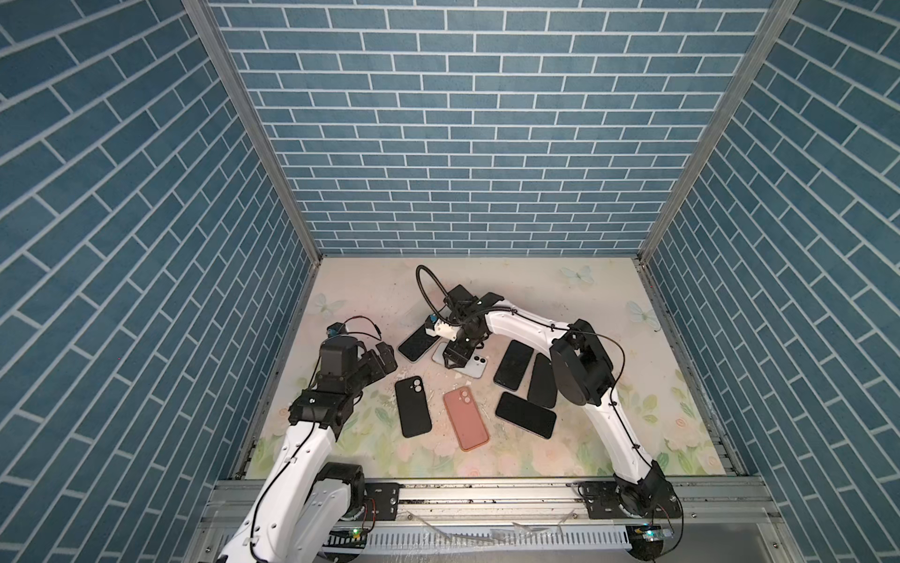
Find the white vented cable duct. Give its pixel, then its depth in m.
(373, 538), 0.714 m
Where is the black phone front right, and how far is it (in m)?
(537, 419), 0.870 m
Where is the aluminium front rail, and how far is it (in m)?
(228, 503), 0.762 m
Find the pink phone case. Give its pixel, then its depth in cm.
(471, 432), 85.0 cm
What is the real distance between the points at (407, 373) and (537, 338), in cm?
45.8
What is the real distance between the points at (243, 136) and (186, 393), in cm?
62.7
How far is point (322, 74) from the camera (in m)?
0.818
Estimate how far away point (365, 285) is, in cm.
116.9
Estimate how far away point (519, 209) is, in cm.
111.7
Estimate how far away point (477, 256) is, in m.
1.247
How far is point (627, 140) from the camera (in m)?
0.944
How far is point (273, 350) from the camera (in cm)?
102.6
